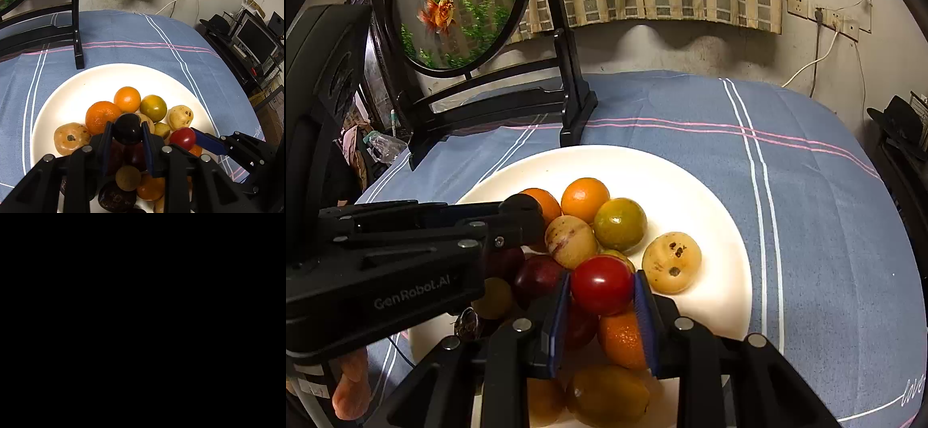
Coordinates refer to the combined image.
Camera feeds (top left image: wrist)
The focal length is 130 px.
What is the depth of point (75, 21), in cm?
21.3
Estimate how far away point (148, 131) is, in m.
0.101
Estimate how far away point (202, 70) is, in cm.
27.3
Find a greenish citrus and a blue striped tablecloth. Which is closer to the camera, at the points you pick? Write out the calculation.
Greenish citrus: at (153, 108), depth ≈ 16.3 cm
Blue striped tablecloth: at (126, 42), depth ≈ 28.6 cm
Comparison: 16.3 < 28.6
Closer: greenish citrus
